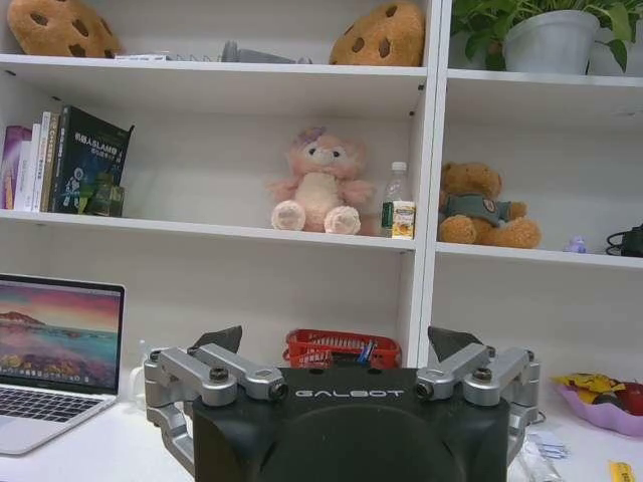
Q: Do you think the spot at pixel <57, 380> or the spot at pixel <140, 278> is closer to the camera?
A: The spot at pixel <57, 380>.
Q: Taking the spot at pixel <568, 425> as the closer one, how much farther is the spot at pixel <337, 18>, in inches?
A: 9.2 inches.
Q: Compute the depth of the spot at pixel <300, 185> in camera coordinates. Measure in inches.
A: 35.8 inches.
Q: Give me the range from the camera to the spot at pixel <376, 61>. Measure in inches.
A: 34.2 inches.
